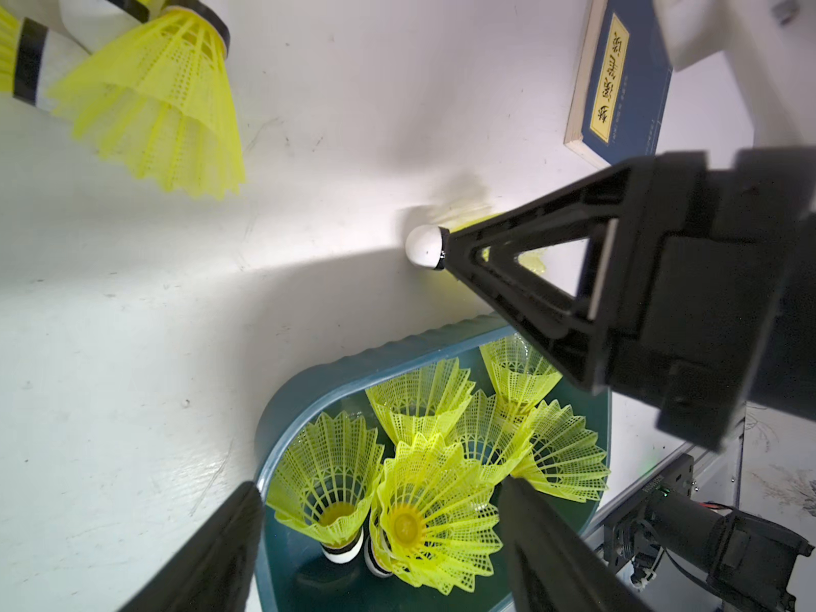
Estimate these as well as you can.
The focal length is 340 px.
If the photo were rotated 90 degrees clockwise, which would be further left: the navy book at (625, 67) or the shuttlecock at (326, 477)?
the shuttlecock
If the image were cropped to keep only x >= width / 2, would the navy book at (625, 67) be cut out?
no
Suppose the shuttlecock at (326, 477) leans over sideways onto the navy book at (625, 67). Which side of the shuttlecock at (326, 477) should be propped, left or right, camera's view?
right
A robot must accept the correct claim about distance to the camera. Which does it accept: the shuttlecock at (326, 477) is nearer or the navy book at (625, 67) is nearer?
the shuttlecock is nearer
